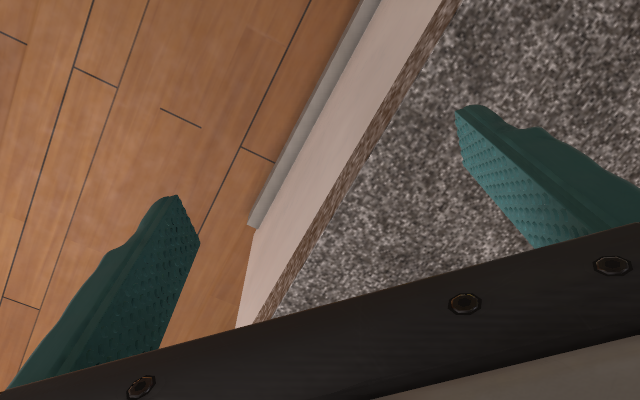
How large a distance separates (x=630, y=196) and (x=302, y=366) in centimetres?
7.6

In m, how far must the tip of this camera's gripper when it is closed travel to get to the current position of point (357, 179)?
0.326

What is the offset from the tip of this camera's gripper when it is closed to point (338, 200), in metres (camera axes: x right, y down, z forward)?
(0.021, 0.008, 0.348)

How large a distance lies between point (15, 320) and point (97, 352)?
6.440ft

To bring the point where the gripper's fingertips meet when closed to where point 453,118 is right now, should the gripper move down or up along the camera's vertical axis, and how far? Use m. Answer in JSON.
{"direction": "up", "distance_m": 0.076}

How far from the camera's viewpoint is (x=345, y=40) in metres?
1.259

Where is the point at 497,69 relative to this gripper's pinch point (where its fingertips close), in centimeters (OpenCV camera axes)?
(17.5, -12.1, 27.8)

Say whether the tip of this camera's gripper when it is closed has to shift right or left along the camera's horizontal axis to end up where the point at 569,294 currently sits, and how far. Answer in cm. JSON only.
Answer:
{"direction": "right", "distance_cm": 3.3}

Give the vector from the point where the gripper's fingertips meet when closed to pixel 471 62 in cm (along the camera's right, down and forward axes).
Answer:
(14.8, -12.7, 27.4)

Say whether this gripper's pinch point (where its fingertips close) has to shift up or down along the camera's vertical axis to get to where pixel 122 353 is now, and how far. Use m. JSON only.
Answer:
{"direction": "down", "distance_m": 0.047}

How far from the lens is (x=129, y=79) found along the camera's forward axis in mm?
1363

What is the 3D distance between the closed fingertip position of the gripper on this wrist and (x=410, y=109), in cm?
31.8

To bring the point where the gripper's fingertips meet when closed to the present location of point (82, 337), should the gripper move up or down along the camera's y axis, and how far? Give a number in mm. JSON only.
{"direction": "down", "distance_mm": 41}

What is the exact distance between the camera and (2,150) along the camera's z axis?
4.730 feet

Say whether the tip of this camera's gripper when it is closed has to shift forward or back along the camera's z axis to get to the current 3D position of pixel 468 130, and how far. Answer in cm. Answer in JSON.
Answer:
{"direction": "back", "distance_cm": 2.4}

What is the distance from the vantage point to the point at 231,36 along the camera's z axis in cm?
132.1

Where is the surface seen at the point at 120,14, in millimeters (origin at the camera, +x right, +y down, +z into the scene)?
(-548, -510, 1289)

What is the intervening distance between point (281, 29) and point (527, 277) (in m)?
1.349

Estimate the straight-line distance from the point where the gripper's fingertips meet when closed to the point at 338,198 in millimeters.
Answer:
352

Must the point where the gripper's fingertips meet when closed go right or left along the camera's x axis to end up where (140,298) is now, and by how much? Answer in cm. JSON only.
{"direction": "left", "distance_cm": 5.3}
